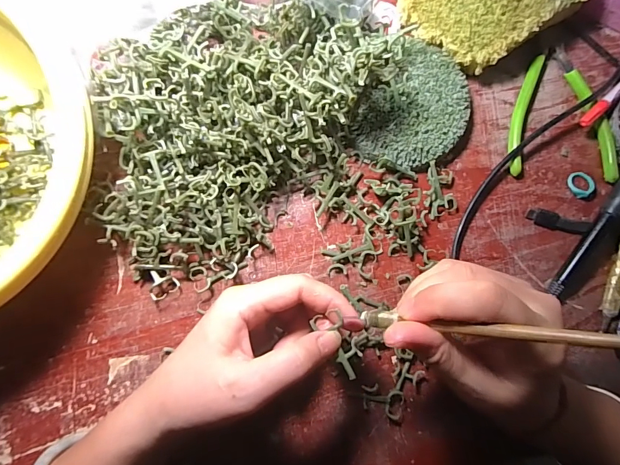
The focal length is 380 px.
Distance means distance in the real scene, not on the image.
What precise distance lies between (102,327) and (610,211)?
0.406m

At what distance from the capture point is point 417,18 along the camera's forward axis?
0.983 ft

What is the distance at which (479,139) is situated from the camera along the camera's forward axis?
31.9cm

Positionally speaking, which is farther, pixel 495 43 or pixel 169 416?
pixel 495 43

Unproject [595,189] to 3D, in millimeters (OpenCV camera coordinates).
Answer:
(246, -37, 315)

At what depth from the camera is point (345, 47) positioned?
269mm

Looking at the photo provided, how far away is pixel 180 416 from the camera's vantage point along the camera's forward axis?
20.5cm

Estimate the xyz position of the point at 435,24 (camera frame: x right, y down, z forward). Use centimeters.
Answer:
(9.9, -16.4, 29.5)

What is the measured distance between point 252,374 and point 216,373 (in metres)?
0.020

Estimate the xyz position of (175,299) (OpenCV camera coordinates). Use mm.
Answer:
(-102, 51, 297)

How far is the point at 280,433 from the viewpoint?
29.3 cm

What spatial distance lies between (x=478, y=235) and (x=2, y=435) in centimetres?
38.8

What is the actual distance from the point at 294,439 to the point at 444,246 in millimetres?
192

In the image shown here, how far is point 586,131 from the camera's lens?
32.5cm

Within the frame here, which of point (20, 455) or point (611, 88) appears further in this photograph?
point (611, 88)

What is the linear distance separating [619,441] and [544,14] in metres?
0.309

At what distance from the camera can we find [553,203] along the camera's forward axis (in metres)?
0.318

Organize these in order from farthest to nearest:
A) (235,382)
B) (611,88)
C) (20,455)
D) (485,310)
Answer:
(611,88) → (20,455) → (235,382) → (485,310)

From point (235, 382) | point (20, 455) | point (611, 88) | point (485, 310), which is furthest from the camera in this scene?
point (611, 88)

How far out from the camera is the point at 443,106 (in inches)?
11.64

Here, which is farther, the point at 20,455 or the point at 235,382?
the point at 20,455

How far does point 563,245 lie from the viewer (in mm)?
315

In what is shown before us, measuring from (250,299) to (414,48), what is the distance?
0.233 m
